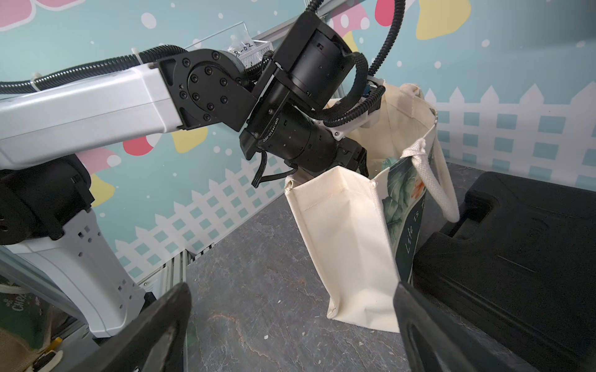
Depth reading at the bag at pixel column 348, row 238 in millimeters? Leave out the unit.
260
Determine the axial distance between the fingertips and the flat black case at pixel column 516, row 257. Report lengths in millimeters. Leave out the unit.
132
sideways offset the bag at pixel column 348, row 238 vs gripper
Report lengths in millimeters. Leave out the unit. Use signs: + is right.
67
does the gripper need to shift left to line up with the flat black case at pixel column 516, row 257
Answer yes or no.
No
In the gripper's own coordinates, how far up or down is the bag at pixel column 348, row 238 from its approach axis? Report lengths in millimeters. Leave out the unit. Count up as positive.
-88
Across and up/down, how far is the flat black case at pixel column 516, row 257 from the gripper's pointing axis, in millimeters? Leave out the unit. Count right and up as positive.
(278, -110)
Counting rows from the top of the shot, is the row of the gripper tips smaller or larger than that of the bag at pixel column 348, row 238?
Larger
